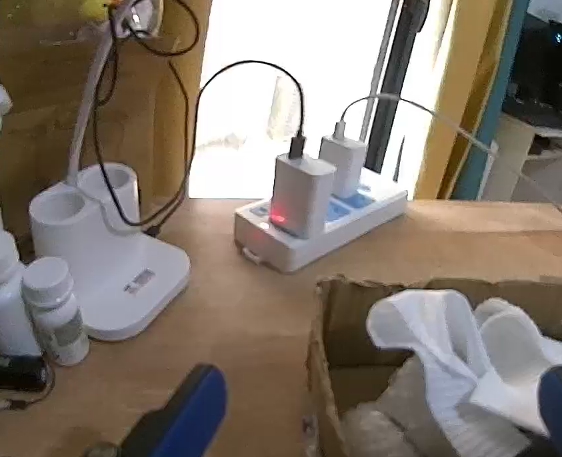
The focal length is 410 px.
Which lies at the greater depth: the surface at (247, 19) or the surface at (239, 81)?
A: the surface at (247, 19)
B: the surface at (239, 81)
B: the surface at (239, 81)
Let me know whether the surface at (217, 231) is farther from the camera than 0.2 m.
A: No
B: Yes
B: Yes
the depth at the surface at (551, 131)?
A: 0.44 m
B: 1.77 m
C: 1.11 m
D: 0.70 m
C: 1.11 m
